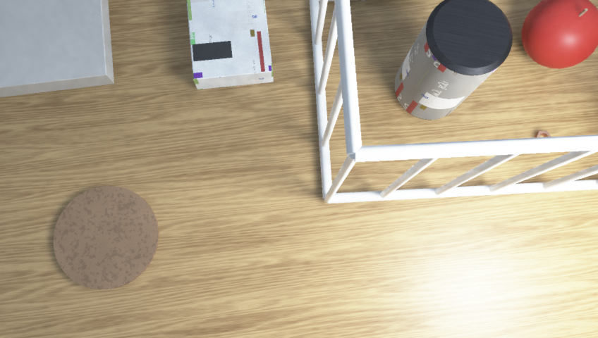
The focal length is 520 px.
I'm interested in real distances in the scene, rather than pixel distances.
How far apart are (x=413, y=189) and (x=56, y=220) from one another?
0.327 metres

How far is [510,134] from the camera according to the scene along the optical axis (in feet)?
1.650

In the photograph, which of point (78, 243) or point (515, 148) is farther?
point (78, 243)

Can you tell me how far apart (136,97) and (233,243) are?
0.168 metres

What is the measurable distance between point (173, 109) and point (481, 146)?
301mm

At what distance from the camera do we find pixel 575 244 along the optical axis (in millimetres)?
484

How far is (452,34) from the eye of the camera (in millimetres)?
389

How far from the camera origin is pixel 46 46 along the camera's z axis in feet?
1.577

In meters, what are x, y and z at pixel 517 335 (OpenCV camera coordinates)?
(0.195, 0.149, 0.465)

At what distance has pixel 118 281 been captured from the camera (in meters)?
0.460

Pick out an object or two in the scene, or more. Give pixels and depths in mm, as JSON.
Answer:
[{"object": "can", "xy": [452, 57], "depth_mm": 385}, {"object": "coaster", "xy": [106, 237], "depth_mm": 467}]

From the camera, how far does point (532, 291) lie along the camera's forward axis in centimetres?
47.3

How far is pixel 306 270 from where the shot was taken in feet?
1.544

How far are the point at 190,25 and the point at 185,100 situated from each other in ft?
0.228

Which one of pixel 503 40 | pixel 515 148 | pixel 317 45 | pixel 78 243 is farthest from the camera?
pixel 317 45

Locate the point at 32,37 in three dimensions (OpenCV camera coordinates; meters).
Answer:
(-0.246, -0.122, 0.482)

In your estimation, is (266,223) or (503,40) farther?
(266,223)

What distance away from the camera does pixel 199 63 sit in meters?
0.479
